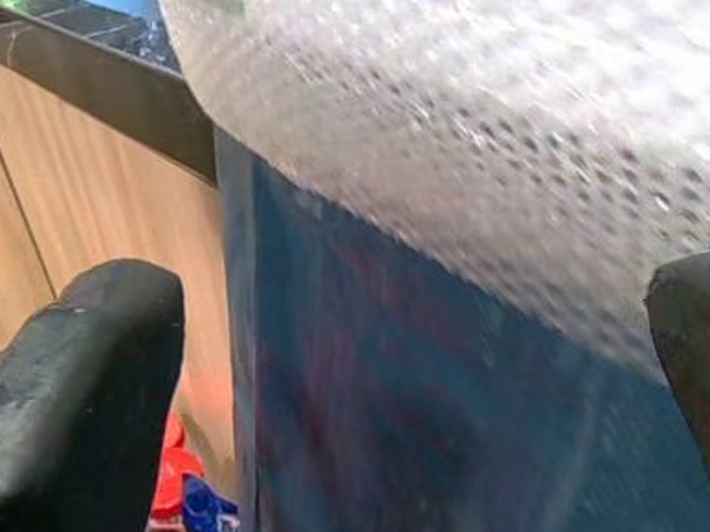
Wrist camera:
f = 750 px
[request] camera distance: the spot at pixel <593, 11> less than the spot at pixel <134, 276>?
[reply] nope
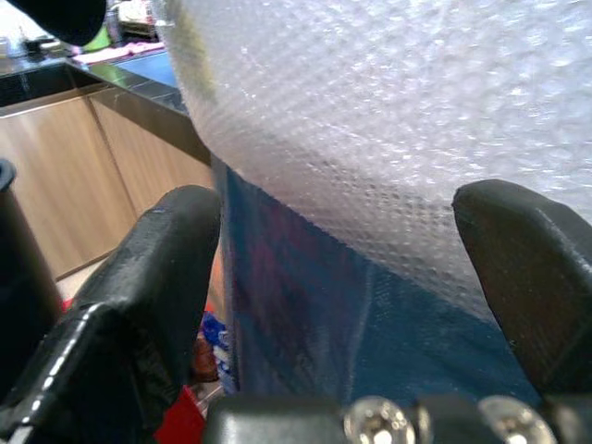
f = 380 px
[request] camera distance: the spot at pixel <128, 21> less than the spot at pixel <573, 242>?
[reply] nope
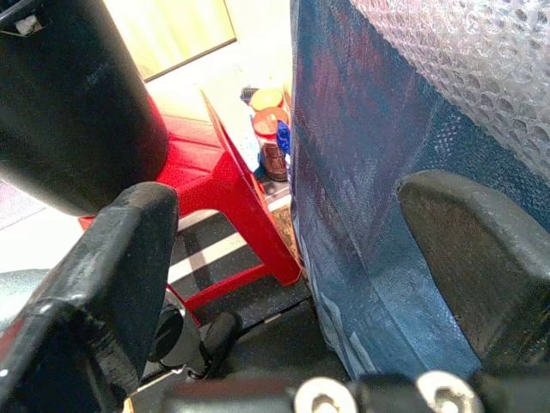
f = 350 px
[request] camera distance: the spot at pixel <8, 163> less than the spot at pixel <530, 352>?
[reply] nope
